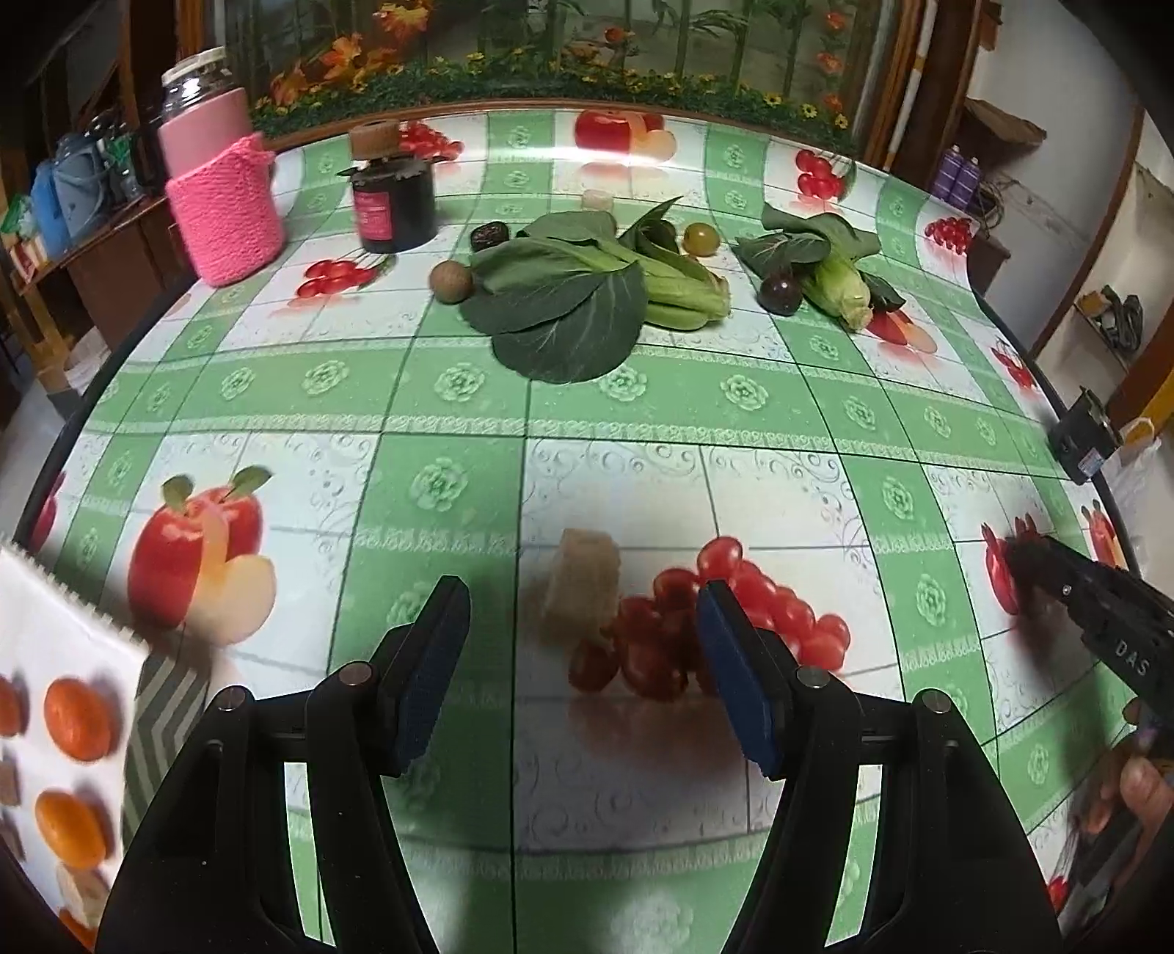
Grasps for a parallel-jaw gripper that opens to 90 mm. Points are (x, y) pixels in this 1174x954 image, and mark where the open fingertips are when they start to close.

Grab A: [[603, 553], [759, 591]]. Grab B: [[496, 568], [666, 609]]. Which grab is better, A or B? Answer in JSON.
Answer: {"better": "B", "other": "finger_hits_object"}

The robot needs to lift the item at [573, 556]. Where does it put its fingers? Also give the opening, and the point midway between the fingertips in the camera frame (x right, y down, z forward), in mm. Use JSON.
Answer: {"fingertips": [[516, 579], [644, 606]], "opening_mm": 39, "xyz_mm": [-1, 34, 131]}

